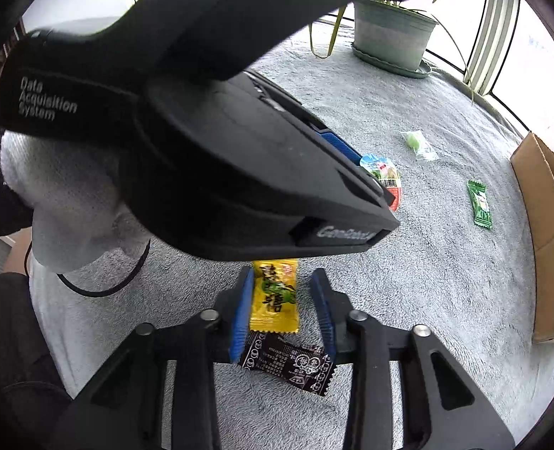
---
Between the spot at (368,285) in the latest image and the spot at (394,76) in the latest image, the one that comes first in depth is the spot at (368,285) in the latest image.
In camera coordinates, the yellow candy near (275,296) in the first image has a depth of 11.5 centimeters.
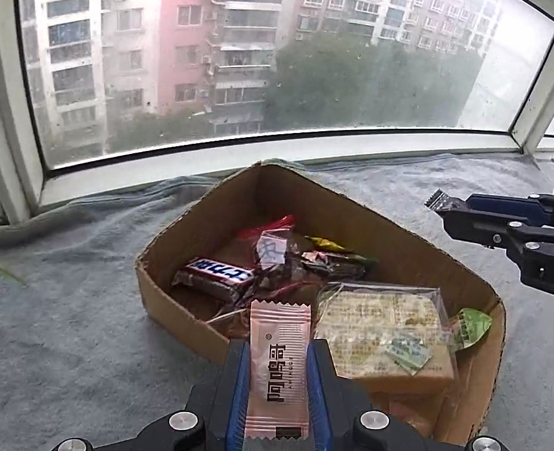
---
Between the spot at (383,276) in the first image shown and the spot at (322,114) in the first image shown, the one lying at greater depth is the spot at (322,114) in the first image shown.
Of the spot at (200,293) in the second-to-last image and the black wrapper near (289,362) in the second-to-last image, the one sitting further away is the spot at (200,293) in the second-to-last image.
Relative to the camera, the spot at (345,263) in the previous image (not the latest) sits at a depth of 12.7 centimeters.
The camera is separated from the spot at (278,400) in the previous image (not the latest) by 9.3 centimeters.
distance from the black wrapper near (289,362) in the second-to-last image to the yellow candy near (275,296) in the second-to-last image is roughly 3.7 centimeters
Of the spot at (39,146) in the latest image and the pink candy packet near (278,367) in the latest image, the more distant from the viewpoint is the spot at (39,146) in the latest image.
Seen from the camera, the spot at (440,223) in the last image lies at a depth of 42.1 centimeters.
